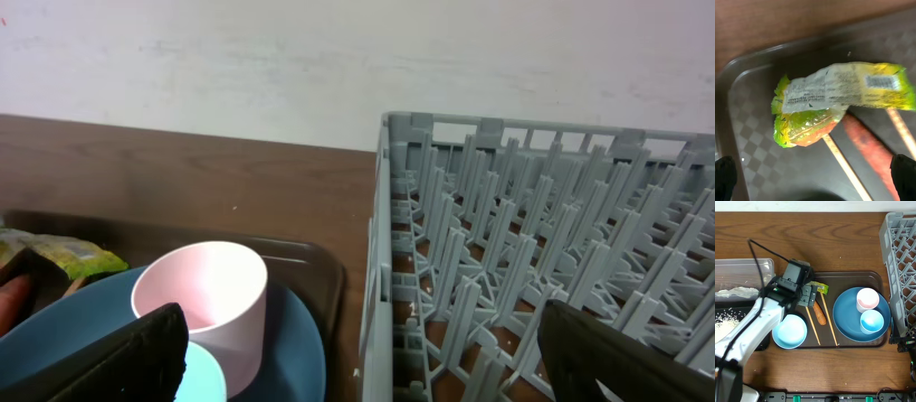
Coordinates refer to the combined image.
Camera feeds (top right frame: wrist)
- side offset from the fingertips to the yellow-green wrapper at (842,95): 1.0 inches to the right
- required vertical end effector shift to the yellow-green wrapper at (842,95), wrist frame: 0.3 inches up
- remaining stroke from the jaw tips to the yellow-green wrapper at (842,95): 2.8 inches
